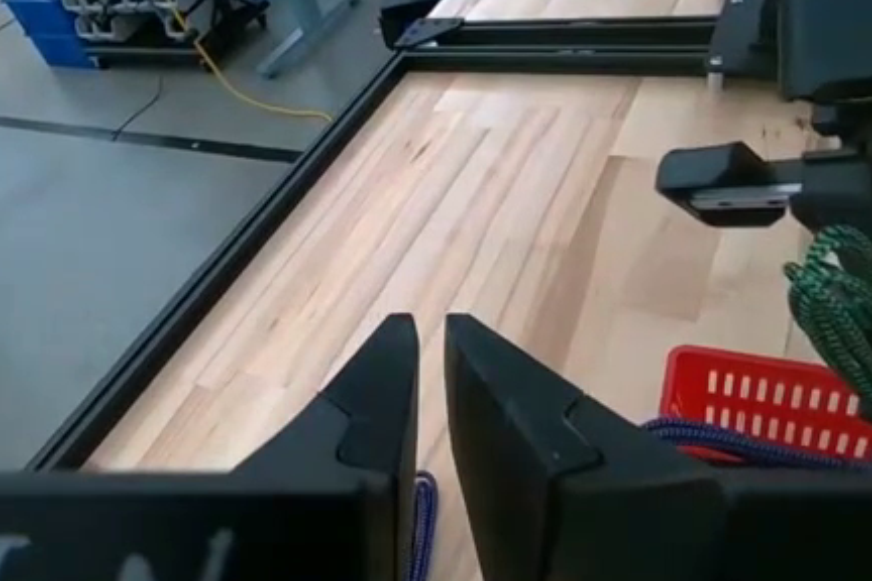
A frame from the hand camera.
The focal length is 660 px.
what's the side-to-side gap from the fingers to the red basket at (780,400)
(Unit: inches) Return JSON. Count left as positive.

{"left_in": -7.1}

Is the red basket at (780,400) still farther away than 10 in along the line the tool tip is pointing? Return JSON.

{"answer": false}

